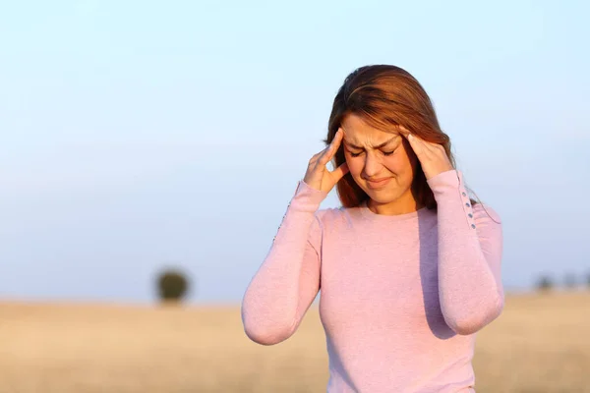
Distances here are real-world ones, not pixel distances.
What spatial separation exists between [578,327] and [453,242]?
19.2 metres

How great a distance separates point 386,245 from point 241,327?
908 inches

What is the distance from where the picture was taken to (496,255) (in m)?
3.85

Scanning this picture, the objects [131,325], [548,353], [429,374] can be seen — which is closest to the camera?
[429,374]

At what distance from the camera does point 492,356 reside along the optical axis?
15539 millimetres

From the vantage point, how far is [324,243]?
13.1ft

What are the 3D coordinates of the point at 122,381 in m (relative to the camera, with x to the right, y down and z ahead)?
(-2.47, 2.66, 13.71)

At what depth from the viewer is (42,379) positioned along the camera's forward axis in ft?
47.4

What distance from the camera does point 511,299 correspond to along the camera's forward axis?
3416cm

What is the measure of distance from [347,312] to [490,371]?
991cm

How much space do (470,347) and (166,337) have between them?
67.3 feet

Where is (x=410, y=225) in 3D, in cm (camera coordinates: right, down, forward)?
(47, 12, 392)

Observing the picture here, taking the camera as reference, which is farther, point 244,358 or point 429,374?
point 244,358

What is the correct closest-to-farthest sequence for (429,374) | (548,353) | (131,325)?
(429,374)
(548,353)
(131,325)

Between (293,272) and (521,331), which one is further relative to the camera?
(521,331)

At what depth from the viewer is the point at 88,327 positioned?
28766 mm

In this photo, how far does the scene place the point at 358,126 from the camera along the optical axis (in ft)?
12.2

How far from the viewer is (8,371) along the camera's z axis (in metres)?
16.6

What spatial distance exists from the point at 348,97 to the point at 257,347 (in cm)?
1577

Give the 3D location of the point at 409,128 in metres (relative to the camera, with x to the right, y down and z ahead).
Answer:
(0.45, -0.27, 3.77)

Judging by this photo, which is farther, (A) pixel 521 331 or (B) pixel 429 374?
(A) pixel 521 331

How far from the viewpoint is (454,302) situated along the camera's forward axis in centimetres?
361

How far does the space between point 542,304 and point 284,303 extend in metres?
28.8
